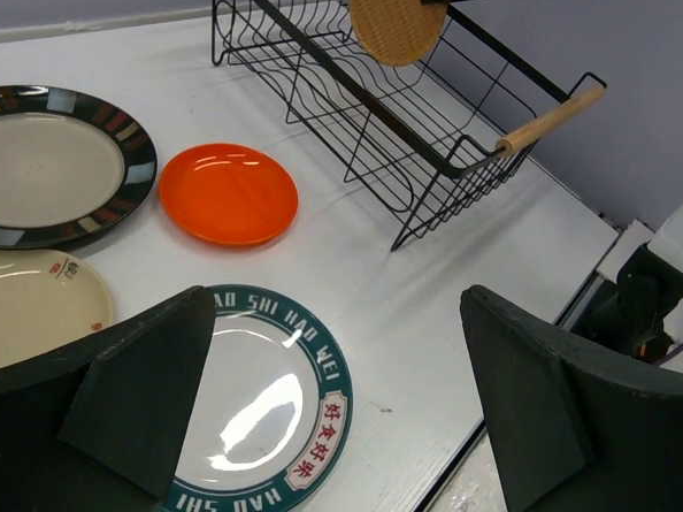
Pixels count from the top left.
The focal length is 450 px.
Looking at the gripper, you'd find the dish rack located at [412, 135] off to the right in this shot.
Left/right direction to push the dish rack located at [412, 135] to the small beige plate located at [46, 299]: left.
